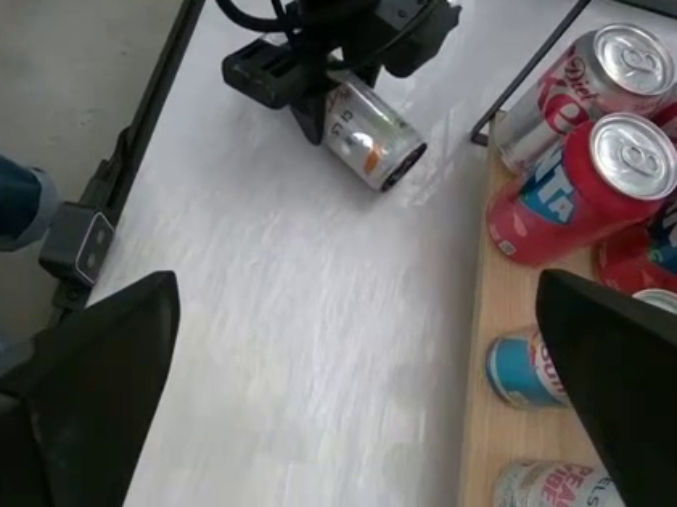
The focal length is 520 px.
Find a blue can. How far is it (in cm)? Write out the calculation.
Pixel: (525, 380)
Edge pixels: (505, 335), (535, 406)
Size in pixels = sqrt((535 - 505)^2 + (406 - 335)^2) = 77 px
Actual size ≈ 4.4 cm
Distance = focal length * actual size / size in pixels = 520 * 4.4 / 77 = 29.7 cm
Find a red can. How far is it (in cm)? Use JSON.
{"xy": [595, 185], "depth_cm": 28.1}
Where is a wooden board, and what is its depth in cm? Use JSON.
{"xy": [510, 433], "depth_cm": 33.9}
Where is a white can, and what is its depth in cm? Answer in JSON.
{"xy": [539, 483], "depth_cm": 28.7}
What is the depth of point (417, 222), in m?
0.432
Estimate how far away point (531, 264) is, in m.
0.373
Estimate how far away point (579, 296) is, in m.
0.099
